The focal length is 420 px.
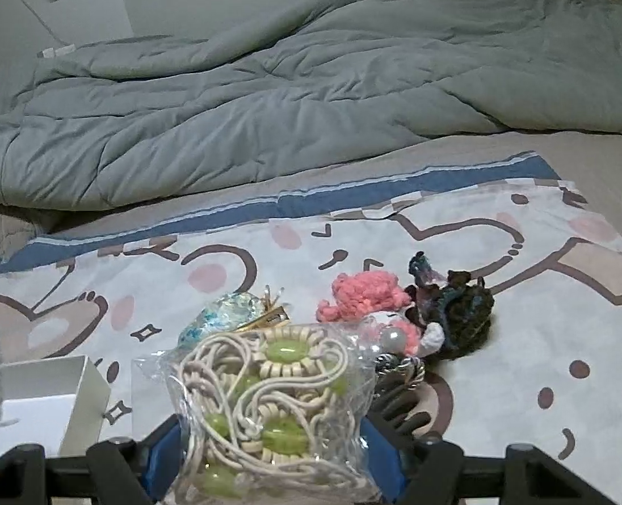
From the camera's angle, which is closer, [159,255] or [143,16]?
[159,255]

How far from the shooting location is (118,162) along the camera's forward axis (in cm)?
66.2

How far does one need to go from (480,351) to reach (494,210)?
0.22m

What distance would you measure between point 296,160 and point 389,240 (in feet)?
0.89

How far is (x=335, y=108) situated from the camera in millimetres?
682

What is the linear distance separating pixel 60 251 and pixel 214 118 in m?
0.34

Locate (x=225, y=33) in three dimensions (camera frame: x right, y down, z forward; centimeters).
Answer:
(-19.5, -54.3, 92.0)

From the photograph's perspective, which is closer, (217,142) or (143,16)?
(217,142)

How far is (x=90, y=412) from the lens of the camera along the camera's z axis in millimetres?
312

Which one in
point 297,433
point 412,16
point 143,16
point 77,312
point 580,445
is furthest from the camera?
point 143,16

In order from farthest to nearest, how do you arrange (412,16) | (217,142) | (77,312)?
(412,16)
(217,142)
(77,312)

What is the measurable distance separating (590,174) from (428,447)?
64.1 centimetres

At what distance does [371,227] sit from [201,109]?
1.376 feet

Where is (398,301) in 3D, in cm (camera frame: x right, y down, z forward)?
(7.2, 3.8, 33.9)

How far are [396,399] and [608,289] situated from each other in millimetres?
271

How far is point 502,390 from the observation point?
0.966ft

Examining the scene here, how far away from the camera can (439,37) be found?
0.82 meters

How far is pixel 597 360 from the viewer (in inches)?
11.52

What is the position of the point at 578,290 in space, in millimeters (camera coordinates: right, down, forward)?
(263, 27, 355)

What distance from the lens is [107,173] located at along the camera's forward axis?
658 mm

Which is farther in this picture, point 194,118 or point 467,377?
point 194,118

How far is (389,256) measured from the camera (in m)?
0.45

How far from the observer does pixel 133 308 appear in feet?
1.45
